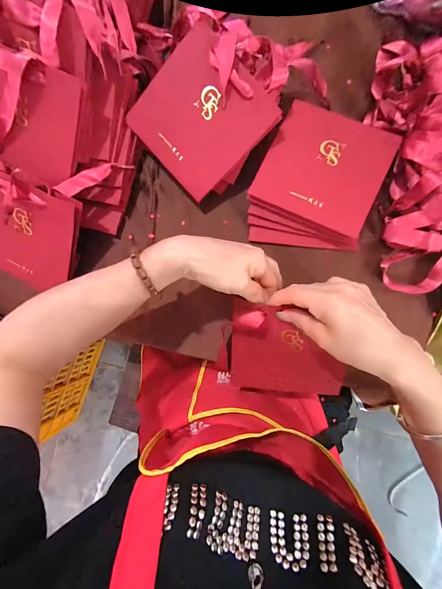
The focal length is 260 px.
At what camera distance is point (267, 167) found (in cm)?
32.6

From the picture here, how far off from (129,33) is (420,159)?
384 millimetres

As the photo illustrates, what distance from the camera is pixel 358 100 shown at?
35.6 cm

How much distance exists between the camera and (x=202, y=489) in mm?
195

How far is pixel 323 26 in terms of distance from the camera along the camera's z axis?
368mm

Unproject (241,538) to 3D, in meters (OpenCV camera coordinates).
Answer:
(0.015, 0.178, 0.191)

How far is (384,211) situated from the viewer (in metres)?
0.338

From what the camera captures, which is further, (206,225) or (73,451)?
(73,451)

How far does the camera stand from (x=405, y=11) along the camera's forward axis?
339 mm

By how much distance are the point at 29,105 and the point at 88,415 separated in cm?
89.2

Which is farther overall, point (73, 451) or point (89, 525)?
point (73, 451)

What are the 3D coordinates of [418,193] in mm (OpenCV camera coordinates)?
(225, -115, 299)

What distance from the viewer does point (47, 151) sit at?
307 millimetres

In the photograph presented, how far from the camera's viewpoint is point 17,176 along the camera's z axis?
0.296 m

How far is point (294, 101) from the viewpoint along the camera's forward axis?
33.6 centimetres

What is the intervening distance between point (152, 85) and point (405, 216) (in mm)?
343

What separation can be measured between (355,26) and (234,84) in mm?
229

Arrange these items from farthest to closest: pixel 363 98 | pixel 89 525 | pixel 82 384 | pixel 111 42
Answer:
pixel 82 384, pixel 363 98, pixel 111 42, pixel 89 525

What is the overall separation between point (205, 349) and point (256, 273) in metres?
0.139

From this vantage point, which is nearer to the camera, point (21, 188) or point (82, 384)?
point (21, 188)

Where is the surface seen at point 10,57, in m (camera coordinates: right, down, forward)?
(-0.212, -0.239, 0.265)

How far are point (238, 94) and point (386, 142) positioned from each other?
0.606 feet

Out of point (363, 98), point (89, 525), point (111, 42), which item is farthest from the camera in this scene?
point (363, 98)
